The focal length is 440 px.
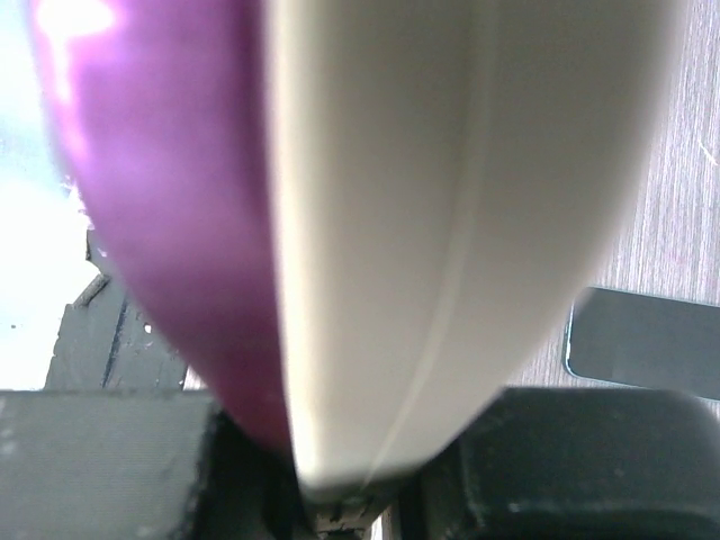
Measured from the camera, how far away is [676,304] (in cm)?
33.4

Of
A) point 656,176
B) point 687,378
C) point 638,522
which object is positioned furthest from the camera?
point 656,176

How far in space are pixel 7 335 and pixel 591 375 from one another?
0.452m

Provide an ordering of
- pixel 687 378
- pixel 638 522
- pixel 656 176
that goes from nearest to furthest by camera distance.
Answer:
pixel 638 522, pixel 687 378, pixel 656 176

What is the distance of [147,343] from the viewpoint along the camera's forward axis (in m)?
0.341

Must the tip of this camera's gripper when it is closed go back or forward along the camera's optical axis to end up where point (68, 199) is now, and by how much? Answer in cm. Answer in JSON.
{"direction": "forward", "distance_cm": 20.5}

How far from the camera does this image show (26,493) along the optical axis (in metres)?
0.030

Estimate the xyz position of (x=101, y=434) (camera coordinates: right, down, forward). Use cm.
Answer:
(-1.9, 1.2, 3.2)

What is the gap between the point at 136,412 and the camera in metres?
0.033

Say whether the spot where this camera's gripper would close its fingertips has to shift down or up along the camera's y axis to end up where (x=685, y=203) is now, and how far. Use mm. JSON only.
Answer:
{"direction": "up", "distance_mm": 71}

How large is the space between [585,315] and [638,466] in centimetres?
34.1

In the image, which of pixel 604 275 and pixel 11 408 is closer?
pixel 11 408

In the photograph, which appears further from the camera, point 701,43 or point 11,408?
point 701,43

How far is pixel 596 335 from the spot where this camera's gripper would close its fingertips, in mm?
260

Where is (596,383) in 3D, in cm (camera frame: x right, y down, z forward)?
(17.8, 8.6, 33.0)

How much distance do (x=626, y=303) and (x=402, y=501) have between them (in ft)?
1.109

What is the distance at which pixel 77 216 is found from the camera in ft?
1.155

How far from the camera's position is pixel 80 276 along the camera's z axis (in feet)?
1.130

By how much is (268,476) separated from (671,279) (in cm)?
38.4

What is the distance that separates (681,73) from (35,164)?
53.7 cm

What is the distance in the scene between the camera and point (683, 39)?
36.4 cm

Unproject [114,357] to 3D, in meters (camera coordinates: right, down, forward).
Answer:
(-0.192, 0.068, 0.339)

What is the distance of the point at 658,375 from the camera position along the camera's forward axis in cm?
32.9

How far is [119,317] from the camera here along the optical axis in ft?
1.123

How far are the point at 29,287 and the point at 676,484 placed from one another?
16.75 inches

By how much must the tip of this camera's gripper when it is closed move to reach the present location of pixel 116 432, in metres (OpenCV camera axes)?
(-0.015, -0.006, -0.118)
